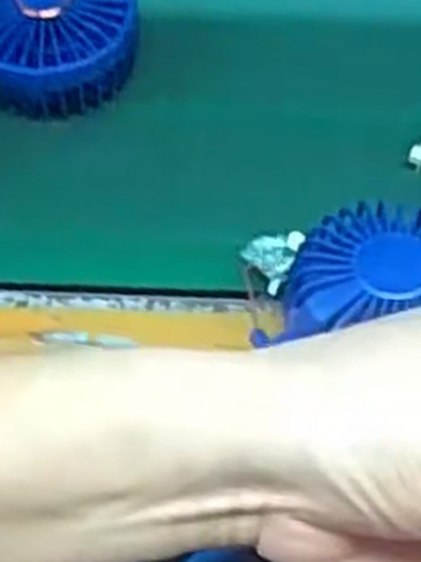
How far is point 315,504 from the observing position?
248 millimetres

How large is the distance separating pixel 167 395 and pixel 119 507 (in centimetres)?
3.2

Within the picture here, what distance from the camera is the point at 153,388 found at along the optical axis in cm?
25.1

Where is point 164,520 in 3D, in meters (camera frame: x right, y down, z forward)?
(-0.011, 0.058, 0.260)

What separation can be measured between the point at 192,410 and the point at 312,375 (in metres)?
0.03

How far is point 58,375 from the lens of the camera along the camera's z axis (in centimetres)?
25.6

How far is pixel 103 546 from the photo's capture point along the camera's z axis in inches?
10.46

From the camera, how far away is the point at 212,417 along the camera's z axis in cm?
24.8

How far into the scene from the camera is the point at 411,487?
0.24 m

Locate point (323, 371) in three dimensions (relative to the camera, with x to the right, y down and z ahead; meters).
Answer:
(0.025, 0.020, 0.243)

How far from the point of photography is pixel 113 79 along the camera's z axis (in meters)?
0.54

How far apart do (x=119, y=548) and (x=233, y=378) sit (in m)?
0.06

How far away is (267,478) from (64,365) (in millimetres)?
55

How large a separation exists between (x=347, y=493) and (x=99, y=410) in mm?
61

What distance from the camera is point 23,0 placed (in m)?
0.53

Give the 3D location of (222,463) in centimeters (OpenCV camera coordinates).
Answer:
(0.3, 4.3, 25.0)

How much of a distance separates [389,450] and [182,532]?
0.194 feet

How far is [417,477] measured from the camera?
0.24 metres
